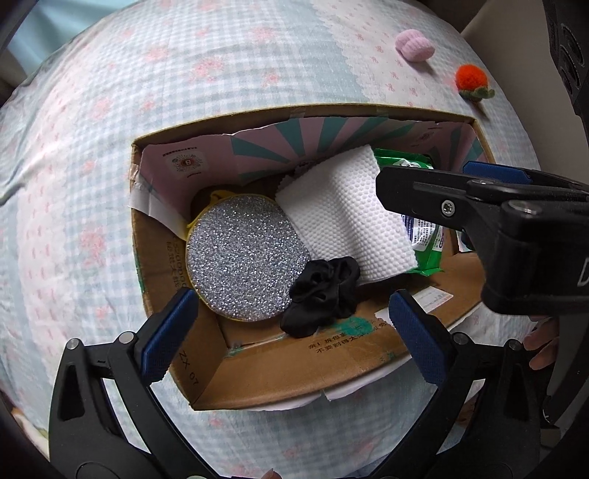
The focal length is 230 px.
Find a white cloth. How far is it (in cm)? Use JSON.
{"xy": [334, 210], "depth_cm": 18.0}
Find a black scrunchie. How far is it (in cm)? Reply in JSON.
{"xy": [322, 295], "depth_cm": 16.6}
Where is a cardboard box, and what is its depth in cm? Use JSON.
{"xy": [228, 364], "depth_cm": 14.7}
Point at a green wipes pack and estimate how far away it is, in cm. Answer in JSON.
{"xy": [426, 237], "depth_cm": 15.2}
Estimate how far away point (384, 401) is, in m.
0.199
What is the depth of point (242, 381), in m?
0.121
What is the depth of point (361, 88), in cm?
26.1
